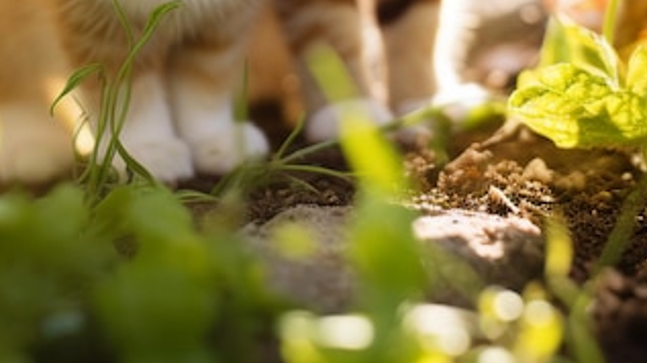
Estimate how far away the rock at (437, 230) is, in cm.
39.0
